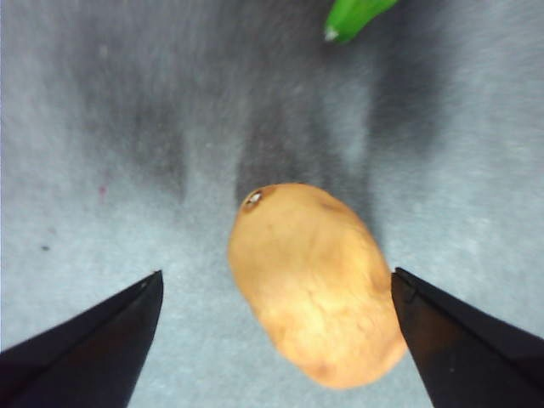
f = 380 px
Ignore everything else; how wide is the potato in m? 0.051
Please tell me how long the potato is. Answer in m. 0.085
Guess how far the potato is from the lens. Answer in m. 0.129
